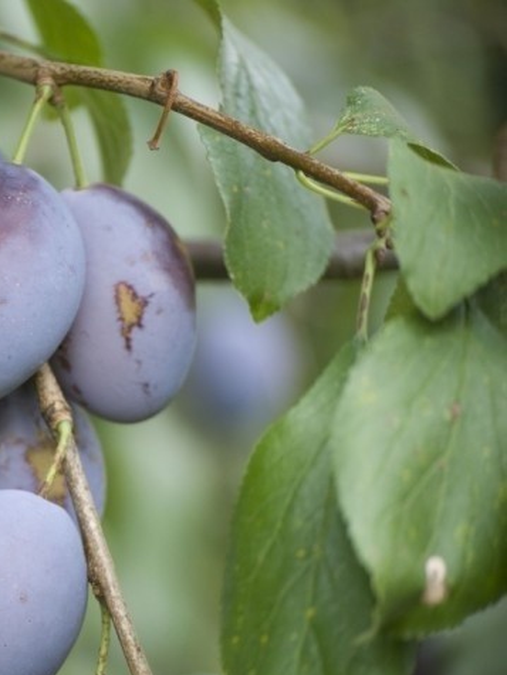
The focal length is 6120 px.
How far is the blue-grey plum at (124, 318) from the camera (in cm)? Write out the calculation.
Edges: (133, 195), (120, 423)
True size: about 4.1 cm
Size in the image = sqrt((133 - 120)^2 + (423 - 195)^2) = 228 px
Distance = focal length * true size / size in the image = 6120 * 4.1 / 228 = 110.1 cm
